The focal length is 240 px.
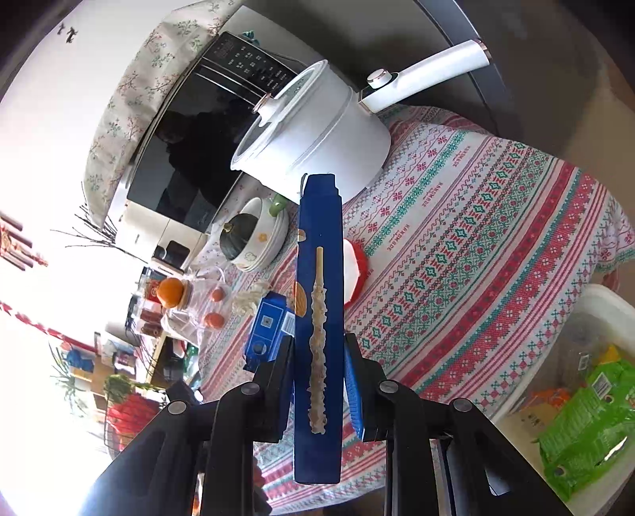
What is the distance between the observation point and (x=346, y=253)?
1.076 feet

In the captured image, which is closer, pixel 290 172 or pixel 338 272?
pixel 338 272

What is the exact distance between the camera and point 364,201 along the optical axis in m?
0.36

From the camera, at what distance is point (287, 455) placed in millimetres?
288

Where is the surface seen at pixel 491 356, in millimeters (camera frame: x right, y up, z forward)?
(146, -66, 162)

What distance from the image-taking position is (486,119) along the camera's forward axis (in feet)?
1.03

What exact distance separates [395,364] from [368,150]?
0.29 m

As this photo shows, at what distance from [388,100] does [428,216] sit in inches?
6.84

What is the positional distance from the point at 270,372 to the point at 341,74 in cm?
92.6

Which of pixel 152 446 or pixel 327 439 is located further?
pixel 327 439

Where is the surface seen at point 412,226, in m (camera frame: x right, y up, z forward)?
(0.113, 0.063, 0.275)

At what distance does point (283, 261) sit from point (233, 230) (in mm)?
119

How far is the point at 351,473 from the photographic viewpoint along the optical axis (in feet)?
0.69

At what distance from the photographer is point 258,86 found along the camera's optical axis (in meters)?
0.38

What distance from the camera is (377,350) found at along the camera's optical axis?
0.26 meters

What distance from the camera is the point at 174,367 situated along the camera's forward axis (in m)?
1.05

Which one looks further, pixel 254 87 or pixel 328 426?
pixel 254 87
